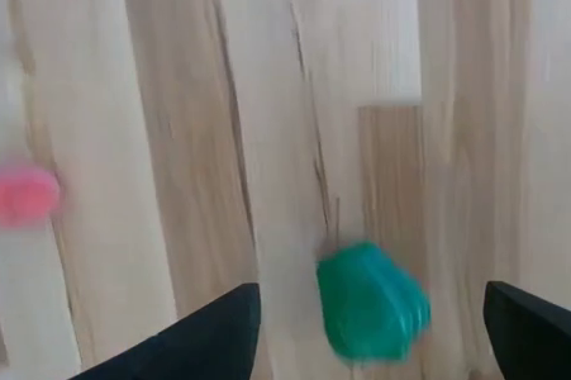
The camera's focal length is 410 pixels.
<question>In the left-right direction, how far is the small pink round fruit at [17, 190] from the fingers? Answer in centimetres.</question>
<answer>15.0 centimetres to the left.</answer>
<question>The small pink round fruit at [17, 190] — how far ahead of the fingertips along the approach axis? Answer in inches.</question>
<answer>3.0 inches.</answer>
